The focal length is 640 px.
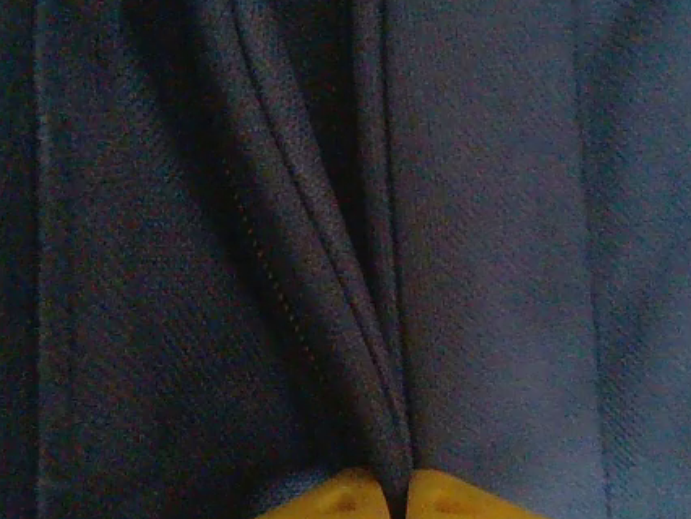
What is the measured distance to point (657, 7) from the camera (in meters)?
0.09

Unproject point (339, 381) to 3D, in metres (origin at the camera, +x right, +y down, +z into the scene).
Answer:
(-0.001, 0.017, 0.088)

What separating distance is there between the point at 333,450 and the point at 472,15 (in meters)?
0.07

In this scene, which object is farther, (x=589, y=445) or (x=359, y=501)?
(x=589, y=445)

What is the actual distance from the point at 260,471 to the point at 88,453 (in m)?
0.02

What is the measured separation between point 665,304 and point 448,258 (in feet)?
0.12

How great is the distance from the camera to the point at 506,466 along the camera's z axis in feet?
0.33

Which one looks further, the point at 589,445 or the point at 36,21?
the point at 589,445

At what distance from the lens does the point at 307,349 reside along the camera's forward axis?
92mm

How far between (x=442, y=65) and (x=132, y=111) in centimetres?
4.1

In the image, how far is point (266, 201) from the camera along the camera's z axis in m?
0.08

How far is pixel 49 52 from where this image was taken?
7.9 cm

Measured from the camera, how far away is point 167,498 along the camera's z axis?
9.6cm

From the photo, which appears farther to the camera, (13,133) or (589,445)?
(589,445)

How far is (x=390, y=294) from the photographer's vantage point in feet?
0.29

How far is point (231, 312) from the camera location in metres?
0.09

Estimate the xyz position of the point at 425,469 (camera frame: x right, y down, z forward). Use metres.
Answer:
(0.011, 0.030, 0.090)

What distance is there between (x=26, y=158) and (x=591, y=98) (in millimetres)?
77

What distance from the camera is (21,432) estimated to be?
0.09 m

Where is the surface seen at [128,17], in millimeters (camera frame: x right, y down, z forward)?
(-27, -31, 82)
